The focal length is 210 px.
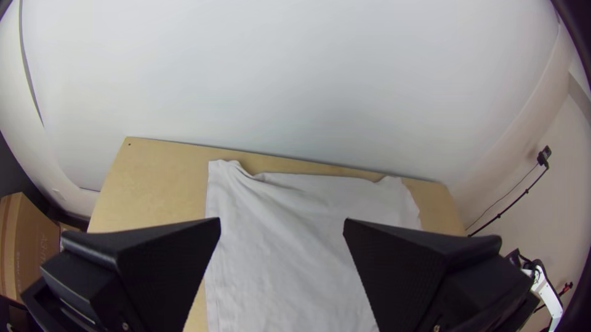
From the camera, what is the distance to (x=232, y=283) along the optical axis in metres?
0.332

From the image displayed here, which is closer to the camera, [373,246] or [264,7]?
[373,246]

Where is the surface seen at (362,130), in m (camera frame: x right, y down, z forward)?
(0.217, -0.102, 0.539)

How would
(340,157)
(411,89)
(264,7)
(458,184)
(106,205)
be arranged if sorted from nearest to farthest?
(264,7) < (106,205) < (411,89) < (340,157) < (458,184)

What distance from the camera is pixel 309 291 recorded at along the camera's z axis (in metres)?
0.358

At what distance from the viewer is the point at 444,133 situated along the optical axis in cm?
57.0

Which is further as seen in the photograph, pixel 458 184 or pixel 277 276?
pixel 458 184

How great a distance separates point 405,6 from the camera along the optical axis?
27.3cm

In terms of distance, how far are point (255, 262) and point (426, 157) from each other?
69.4cm

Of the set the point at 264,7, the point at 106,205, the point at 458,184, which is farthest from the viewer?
the point at 458,184

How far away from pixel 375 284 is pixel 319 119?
1.514 feet

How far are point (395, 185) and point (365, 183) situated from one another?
13.4 cm

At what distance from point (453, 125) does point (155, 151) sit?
0.903m

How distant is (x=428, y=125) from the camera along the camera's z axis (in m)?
0.536

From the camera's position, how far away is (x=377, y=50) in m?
0.361

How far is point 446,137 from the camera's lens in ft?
1.927

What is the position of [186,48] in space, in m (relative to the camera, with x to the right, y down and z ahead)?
(-0.179, -0.227, 0.324)

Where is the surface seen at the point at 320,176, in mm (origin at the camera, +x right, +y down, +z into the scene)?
(100, 22, 553)

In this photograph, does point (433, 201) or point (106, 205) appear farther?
point (433, 201)

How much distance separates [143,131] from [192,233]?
0.510 m

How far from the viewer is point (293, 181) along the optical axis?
52.0cm

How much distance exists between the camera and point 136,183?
1.269 feet

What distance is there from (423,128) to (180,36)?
2.232ft
